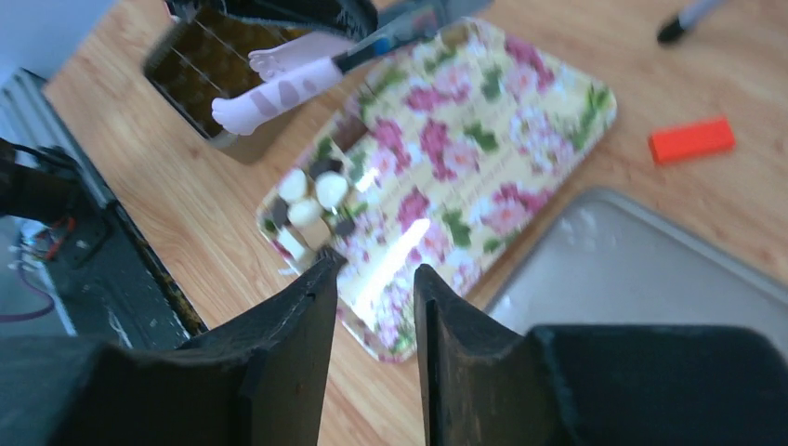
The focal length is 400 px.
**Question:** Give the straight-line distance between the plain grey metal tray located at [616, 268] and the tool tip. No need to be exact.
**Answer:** ~24 cm

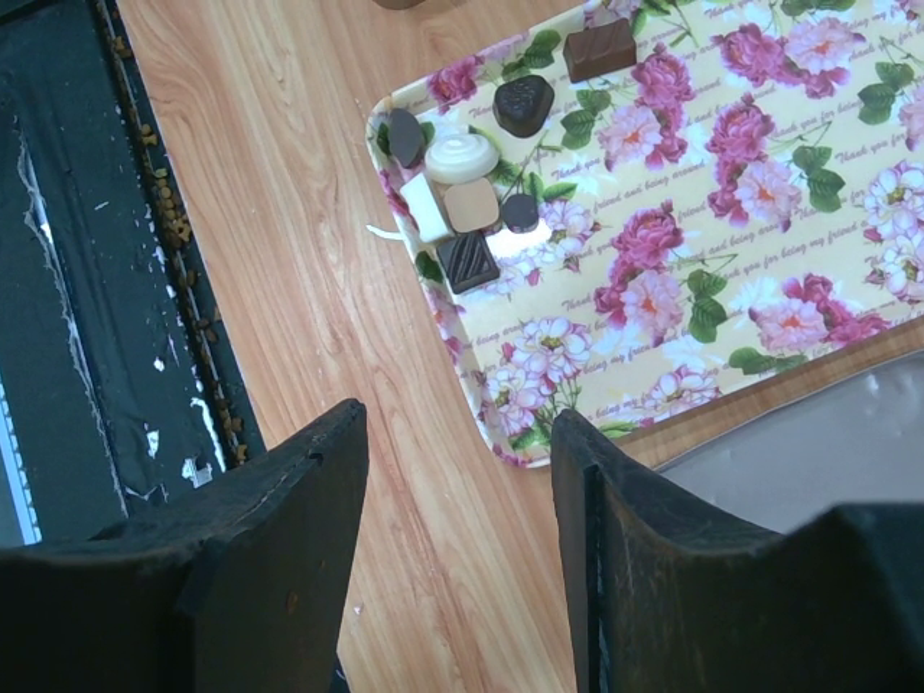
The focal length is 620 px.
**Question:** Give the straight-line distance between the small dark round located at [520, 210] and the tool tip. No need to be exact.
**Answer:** ~20 cm

